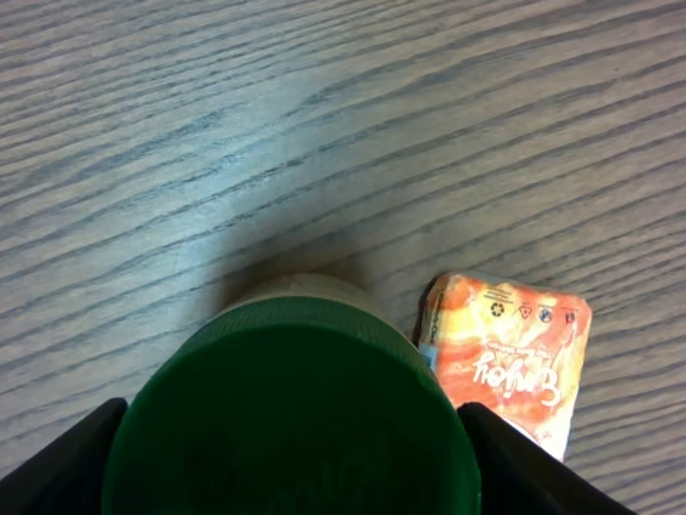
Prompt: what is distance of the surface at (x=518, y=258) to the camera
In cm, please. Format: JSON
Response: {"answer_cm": 18.8}

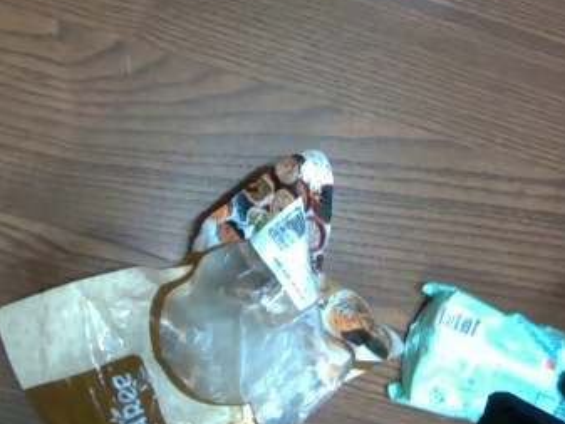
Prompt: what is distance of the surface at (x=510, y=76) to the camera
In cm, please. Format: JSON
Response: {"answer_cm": 40.2}

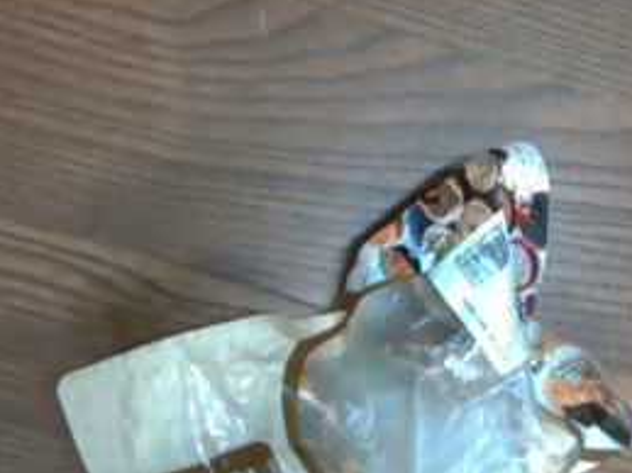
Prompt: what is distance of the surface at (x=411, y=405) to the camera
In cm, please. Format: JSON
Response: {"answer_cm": 27.9}

